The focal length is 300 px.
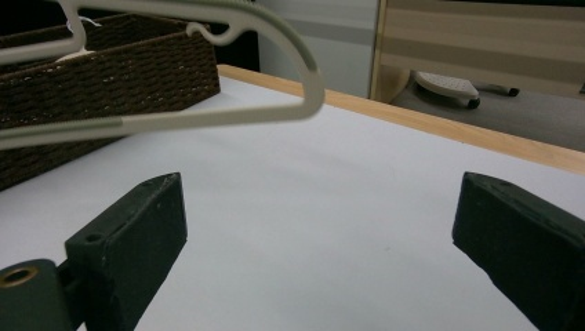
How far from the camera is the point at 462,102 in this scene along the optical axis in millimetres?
1765

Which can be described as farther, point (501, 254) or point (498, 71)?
point (498, 71)

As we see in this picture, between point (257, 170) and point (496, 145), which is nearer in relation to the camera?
point (257, 170)

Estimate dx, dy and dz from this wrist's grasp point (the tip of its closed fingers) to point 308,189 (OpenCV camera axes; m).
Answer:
(0.010, 0.021, 0.229)

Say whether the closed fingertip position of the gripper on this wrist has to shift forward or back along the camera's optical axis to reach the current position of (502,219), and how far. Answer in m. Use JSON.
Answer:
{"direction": "back", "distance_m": 0.037}

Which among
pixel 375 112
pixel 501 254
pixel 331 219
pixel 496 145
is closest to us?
pixel 501 254

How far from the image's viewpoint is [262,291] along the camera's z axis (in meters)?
0.245

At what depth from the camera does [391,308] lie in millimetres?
228

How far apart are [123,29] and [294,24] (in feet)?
3.633

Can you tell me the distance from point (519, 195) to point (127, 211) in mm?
97

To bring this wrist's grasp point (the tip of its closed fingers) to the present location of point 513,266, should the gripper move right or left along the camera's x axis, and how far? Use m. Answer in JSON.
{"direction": "right", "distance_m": 0.046}

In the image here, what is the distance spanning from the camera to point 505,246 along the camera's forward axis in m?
0.075

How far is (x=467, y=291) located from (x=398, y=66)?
1389 mm

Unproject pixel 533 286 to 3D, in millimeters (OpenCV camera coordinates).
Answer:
(56, 28, 69)

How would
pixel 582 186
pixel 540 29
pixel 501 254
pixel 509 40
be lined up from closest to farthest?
pixel 501 254, pixel 582 186, pixel 540 29, pixel 509 40

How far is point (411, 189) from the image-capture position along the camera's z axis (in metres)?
0.333

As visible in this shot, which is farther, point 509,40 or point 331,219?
point 509,40

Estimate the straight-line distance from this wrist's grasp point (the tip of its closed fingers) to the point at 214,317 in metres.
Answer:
0.174

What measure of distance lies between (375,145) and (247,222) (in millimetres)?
206

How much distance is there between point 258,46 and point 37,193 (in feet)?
5.041

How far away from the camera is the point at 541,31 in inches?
42.00

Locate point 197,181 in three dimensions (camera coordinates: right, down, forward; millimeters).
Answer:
(-114, 20, 364)

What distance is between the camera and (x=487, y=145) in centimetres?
42.4

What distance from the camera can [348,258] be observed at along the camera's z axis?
0.266 m

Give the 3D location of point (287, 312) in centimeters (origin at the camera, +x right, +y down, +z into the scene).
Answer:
(-0.3, 11.3, 23.0)

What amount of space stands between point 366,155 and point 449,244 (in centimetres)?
15.3

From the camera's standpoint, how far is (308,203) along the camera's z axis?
12.76 inches
